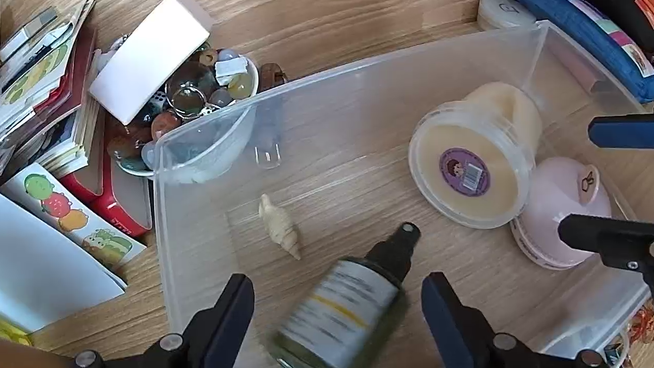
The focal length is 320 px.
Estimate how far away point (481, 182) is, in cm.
14.3
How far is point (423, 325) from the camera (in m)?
0.153
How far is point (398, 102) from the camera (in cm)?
17.4
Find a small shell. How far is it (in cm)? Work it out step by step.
Location: (280, 227)
Edges: (261, 195), (299, 260)
Apparent size = √((299 - 261)² + (260 - 195)²) = 75 px
Physical size ≈ 4.4 cm
Depth = focal length × physical size / apparent size = 320 × 4.4 / 75 = 18.8 cm
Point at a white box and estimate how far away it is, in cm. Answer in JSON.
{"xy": [153, 61], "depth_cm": 13.6}
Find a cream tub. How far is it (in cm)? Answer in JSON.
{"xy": [473, 165], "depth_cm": 14.1}
